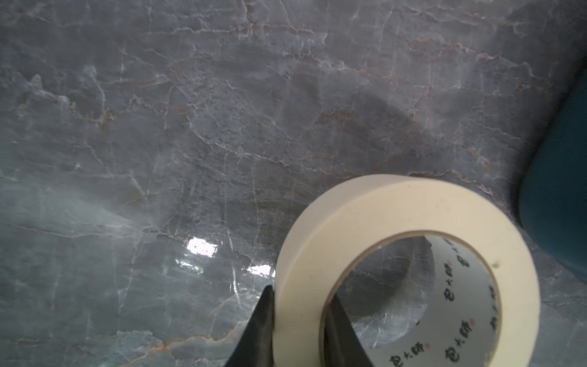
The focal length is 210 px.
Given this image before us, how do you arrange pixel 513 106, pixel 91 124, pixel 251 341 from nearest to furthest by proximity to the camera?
1. pixel 251 341
2. pixel 91 124
3. pixel 513 106

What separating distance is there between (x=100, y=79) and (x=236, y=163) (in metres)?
0.080

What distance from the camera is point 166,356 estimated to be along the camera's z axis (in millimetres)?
127

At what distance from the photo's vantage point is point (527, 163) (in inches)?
5.99

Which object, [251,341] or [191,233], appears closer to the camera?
[251,341]

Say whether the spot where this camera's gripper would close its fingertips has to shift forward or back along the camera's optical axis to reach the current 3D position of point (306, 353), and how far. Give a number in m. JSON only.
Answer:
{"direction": "back", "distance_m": 0.024}

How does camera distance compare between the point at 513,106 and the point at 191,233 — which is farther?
the point at 513,106

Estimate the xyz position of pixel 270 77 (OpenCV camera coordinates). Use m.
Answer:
(-0.016, -0.057, 0.120)

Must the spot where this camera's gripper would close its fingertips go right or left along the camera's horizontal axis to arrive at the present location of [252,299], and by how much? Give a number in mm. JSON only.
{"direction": "left", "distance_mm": 29}

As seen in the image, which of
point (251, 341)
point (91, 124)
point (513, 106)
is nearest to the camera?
point (251, 341)

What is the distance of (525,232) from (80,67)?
0.991 feet

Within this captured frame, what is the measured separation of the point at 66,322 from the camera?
11.7 cm

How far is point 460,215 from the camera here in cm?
7.8

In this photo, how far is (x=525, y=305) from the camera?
3.44 inches

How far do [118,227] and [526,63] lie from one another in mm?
284

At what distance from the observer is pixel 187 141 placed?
0.384 ft

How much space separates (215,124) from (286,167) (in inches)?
1.86

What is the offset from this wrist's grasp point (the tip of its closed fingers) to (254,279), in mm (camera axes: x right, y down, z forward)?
(-28, 8, 35)

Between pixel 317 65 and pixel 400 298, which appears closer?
pixel 317 65

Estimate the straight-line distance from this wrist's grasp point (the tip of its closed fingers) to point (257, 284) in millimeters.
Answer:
46

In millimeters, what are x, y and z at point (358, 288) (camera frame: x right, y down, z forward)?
(41, 69, 142)

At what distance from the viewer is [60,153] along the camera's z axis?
0.108m

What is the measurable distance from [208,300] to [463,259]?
5.56 inches

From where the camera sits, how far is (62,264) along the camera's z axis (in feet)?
0.372

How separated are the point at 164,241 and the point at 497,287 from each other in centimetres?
16.7

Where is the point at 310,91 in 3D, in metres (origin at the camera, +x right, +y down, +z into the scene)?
(0.007, -0.051, 0.124)

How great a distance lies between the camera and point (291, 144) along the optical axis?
0.412 ft
